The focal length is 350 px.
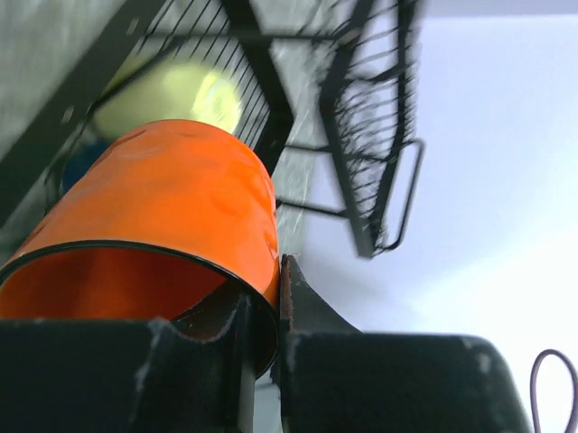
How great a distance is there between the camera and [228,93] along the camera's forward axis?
28.9 centimetres

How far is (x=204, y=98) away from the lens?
27.0 cm

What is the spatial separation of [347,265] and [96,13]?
758mm

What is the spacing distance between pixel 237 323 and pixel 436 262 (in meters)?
0.85

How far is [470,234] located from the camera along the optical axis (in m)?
0.81

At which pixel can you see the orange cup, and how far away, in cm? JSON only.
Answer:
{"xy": [153, 216], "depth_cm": 9.7}

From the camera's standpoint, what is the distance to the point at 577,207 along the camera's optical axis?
72.7 cm

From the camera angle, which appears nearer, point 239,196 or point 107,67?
point 239,196

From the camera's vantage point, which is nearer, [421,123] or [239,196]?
[239,196]

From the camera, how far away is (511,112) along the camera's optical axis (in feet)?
2.49

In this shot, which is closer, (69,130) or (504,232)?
(69,130)

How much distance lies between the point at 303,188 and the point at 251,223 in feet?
2.43

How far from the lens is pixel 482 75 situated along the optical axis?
30.56 inches

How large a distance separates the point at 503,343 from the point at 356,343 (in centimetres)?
94.9

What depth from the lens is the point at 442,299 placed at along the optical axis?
0.84 metres

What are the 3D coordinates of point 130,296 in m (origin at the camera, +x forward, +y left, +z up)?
(0.149, 0.067, -0.033)

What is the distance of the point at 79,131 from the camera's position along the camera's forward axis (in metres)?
0.31

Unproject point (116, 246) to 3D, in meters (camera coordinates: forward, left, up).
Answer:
(0.090, 0.043, -0.007)
